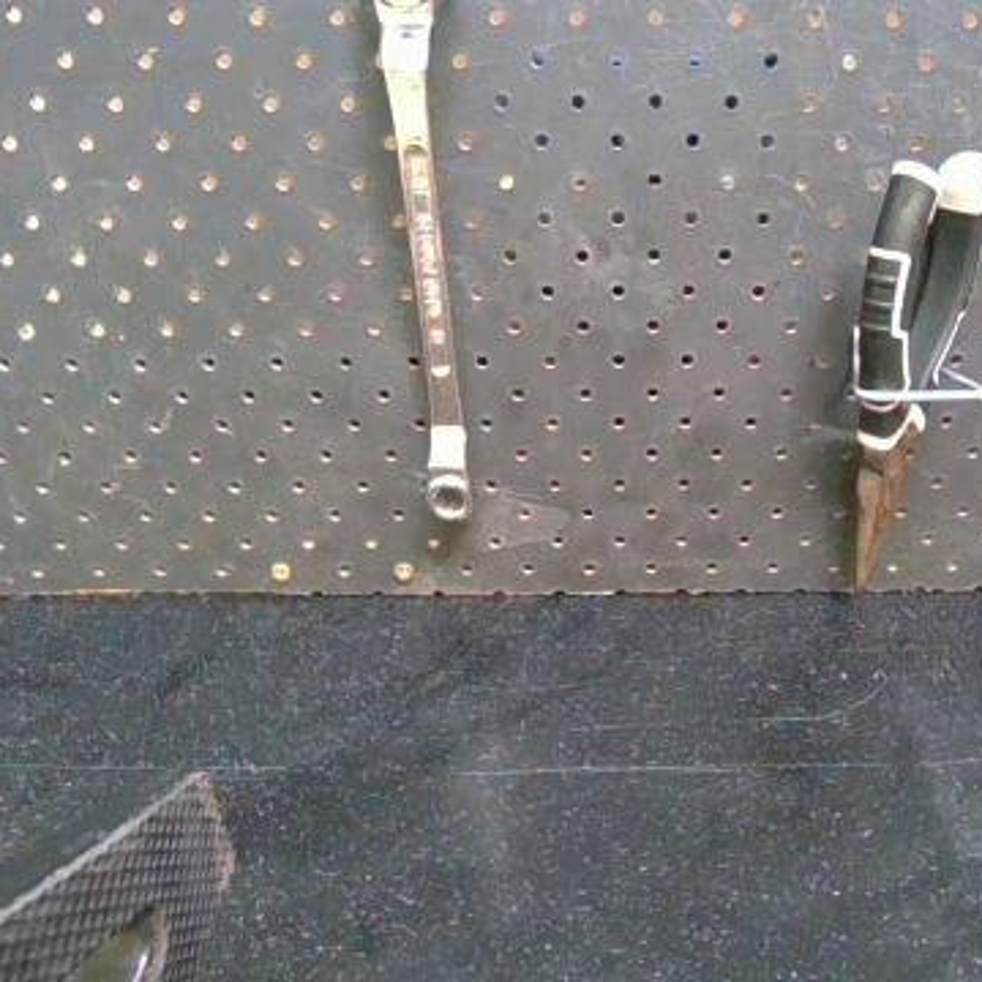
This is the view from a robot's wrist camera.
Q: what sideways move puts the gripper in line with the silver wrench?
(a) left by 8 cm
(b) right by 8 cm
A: (a) left by 8 cm
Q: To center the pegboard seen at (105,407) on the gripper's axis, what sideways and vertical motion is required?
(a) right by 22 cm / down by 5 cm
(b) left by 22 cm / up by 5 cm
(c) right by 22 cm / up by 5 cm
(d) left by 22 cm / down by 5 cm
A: (d) left by 22 cm / down by 5 cm
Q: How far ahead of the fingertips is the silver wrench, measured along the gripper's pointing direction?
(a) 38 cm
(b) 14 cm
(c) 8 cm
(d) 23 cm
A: (d) 23 cm
